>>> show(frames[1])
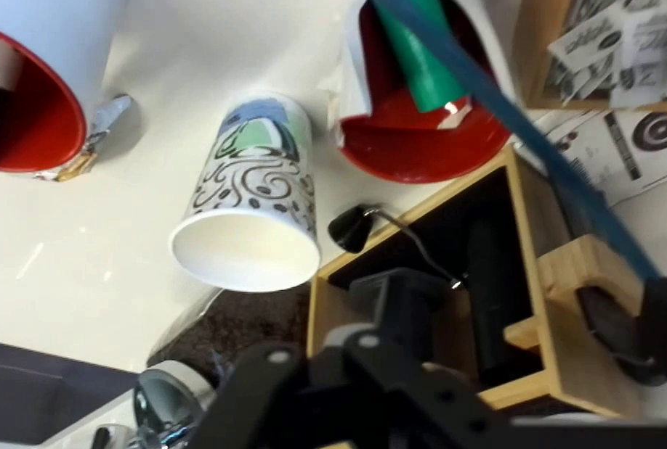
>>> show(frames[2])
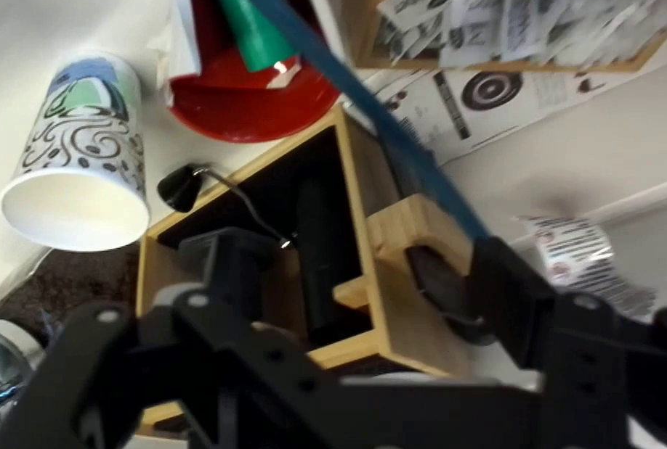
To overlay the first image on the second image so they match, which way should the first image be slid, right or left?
left
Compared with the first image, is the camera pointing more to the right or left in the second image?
right
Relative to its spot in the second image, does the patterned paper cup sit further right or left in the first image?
right
